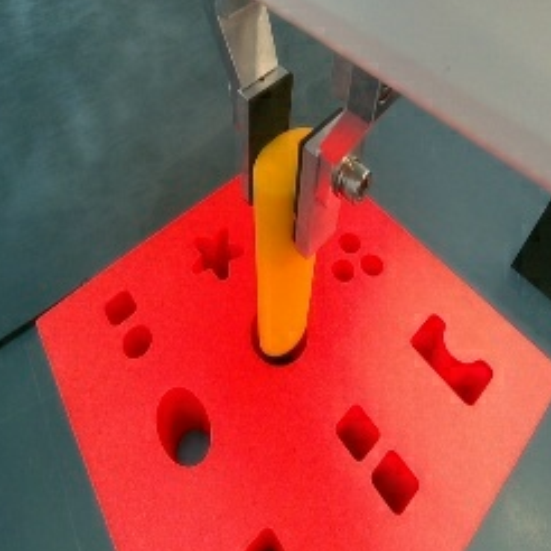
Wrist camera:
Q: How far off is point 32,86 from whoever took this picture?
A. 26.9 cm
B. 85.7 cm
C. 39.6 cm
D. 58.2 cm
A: A
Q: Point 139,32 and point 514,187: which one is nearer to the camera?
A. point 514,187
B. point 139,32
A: B
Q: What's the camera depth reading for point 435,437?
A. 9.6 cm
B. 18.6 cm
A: B
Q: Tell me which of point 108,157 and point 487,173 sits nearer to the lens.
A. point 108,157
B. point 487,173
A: A
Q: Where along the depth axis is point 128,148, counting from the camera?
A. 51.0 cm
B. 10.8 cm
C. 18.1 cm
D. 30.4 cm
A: D
